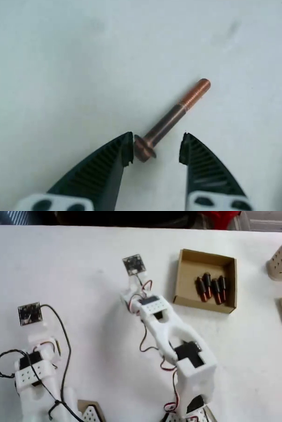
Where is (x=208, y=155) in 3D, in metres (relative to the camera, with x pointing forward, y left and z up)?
(0.104, -0.034, -0.025)

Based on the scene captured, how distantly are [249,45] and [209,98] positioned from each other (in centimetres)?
6.1

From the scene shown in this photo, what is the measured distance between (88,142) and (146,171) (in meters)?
0.049

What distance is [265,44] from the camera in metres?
0.176

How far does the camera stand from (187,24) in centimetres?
18.6

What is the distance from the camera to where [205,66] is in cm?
17.3

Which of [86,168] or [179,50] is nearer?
[86,168]

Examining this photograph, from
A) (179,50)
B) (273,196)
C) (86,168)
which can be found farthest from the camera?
(179,50)

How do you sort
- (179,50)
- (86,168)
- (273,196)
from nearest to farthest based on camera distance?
(86,168) < (273,196) < (179,50)

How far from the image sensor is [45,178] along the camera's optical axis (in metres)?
0.153

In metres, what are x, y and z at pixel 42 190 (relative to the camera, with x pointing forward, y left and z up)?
(0.151, 0.070, -0.061)

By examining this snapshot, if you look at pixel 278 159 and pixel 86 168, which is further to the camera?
pixel 278 159

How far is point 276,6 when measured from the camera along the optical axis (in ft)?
0.611

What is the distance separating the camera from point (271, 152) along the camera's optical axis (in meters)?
0.150

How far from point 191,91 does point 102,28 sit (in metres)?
0.099

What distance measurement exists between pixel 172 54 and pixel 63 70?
0.307ft

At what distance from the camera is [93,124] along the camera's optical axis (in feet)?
0.536

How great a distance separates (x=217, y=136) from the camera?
0.155 m

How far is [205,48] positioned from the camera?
178 millimetres

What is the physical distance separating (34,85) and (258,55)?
187mm

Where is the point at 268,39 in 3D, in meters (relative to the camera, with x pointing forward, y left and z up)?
(0.177, -0.109, 0.056)

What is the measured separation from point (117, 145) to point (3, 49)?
0.149 metres

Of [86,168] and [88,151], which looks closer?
[86,168]
